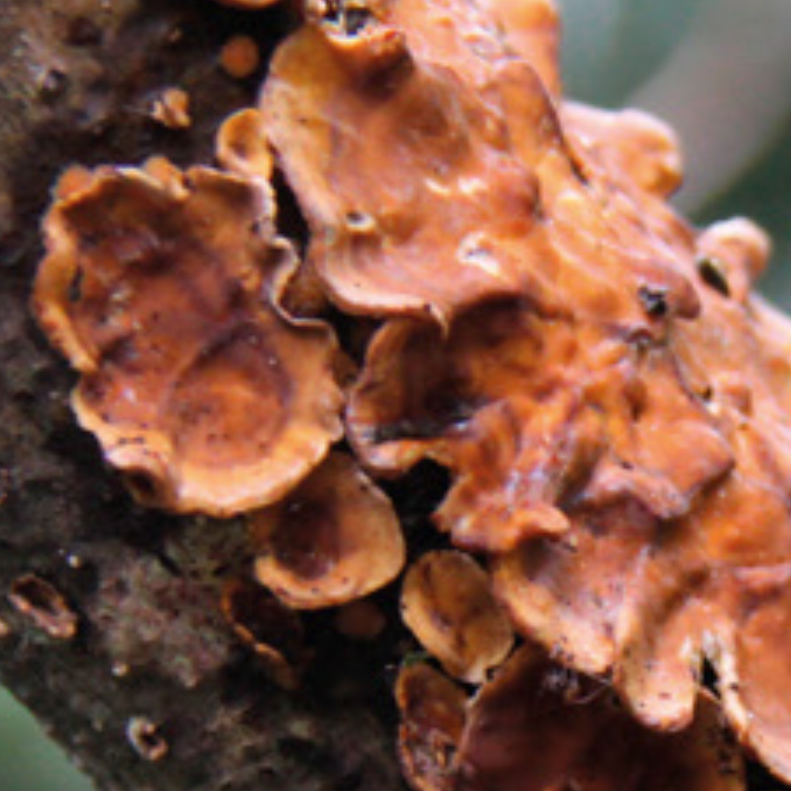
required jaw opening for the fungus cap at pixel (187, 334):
0.9 centimetres.
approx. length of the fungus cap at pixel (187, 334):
1.4 centimetres.
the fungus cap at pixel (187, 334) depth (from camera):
11.8 centimetres.
